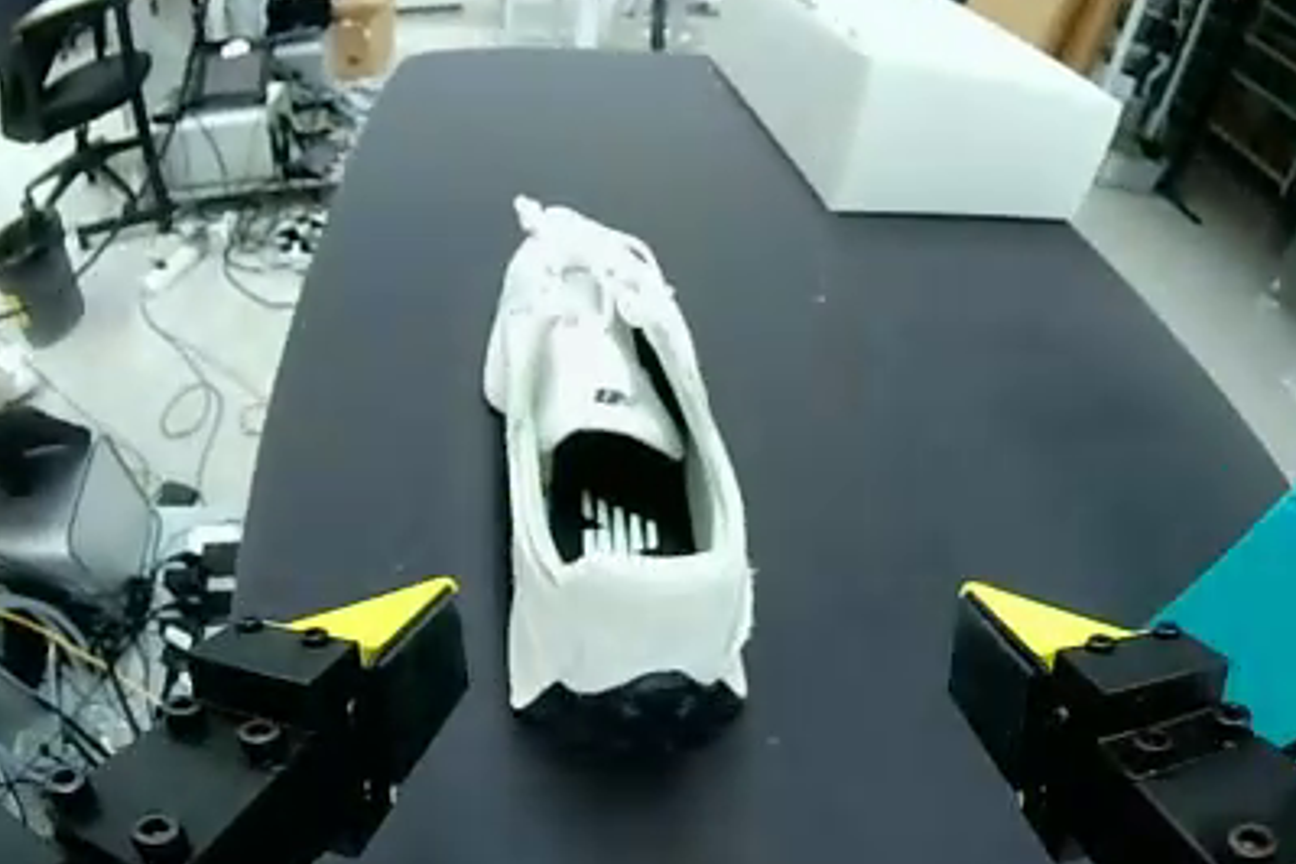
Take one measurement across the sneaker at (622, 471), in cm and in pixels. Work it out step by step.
True size ≈ 8.0 cm
Endpoints: (509, 481), (729, 463)
Apparent size = √((729 - 509)² + (481 - 463)²) = 221 px
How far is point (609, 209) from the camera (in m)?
0.513
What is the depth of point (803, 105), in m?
0.586
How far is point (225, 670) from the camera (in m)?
0.063
